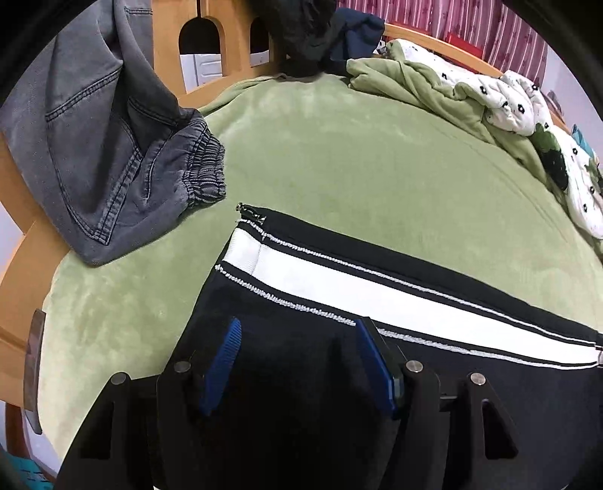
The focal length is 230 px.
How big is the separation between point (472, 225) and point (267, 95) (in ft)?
1.57

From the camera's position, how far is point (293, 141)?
0.30m

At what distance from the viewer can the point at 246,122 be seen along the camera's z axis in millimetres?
339

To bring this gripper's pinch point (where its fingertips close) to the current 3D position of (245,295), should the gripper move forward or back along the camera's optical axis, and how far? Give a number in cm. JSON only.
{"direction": "forward", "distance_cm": 2.3}

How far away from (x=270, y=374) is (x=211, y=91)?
51.6 centimetres

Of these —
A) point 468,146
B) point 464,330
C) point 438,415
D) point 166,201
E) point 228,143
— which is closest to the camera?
point 438,415

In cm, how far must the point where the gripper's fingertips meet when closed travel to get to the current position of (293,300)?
2.8

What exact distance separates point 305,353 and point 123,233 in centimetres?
21.4

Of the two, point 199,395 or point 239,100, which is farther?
point 239,100

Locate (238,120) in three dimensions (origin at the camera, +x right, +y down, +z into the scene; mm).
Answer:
(-105, -248, 344)

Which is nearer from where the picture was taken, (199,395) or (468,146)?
(199,395)

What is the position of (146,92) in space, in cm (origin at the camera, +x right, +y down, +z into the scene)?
(-17.7, -19.7, 17.1)

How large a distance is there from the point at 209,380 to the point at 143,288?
0.14m

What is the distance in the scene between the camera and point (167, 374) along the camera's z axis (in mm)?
66

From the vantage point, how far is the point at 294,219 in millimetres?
180

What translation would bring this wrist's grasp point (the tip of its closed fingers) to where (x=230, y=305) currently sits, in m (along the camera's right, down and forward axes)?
(-0.045, -0.006, 0.019)

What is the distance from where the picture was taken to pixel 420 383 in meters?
0.06

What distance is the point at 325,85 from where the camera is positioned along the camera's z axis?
0.50 m

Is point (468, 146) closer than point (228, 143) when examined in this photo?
No

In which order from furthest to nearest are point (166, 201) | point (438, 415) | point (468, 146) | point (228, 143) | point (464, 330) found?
1. point (468, 146)
2. point (228, 143)
3. point (166, 201)
4. point (464, 330)
5. point (438, 415)

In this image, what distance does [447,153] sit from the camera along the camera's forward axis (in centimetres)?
33.2

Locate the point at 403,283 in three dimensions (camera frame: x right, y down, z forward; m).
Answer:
(0.082, 0.017, 0.168)

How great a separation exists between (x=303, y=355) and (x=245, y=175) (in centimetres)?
20.8

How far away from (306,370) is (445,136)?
0.53 metres

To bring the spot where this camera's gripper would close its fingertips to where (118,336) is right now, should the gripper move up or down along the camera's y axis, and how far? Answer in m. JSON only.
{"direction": "down", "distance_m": 0.025}

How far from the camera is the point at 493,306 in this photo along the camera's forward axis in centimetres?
15.6

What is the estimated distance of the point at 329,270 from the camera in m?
0.17
